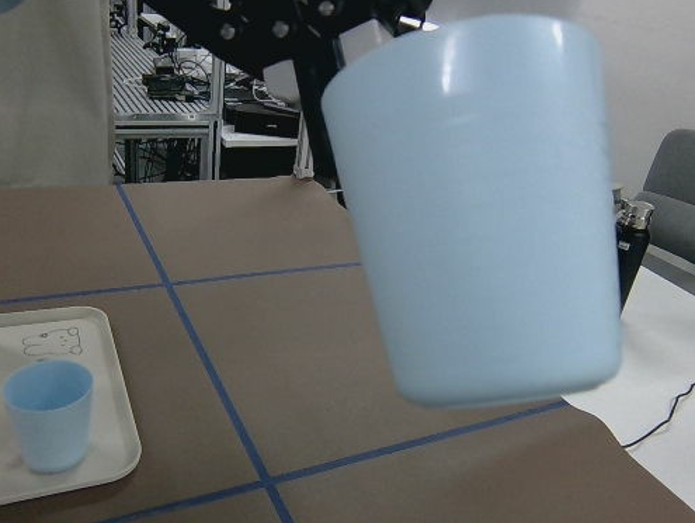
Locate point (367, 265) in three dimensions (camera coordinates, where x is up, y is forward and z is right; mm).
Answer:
(-1, 171, 5)

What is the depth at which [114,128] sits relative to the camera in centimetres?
176.9

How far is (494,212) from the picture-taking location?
14.7cm

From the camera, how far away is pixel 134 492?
0.588 m

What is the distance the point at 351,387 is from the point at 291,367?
79mm

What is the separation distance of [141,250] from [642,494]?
763 millimetres

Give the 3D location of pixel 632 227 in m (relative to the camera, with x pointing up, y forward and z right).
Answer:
(0.061, 1.165, 0.506)

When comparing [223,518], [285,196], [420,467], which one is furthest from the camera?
[285,196]

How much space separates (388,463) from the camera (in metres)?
0.667

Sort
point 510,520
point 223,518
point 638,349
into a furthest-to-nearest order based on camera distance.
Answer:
point 638,349
point 510,520
point 223,518

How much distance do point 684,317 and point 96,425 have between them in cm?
113.2

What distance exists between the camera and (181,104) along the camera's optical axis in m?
2.016

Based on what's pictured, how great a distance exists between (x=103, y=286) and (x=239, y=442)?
1.197ft

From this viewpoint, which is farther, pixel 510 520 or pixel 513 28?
pixel 510 520

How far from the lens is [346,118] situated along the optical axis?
0.163 metres

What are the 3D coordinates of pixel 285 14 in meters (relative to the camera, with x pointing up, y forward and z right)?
(0.078, 0.207, -0.019)

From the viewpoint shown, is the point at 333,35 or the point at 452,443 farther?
the point at 452,443

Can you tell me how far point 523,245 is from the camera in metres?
0.147

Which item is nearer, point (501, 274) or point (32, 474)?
point (501, 274)

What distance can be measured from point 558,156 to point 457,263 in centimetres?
3.3

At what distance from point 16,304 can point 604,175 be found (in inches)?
33.00

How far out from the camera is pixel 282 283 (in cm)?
98.2

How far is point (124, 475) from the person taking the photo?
59.8cm
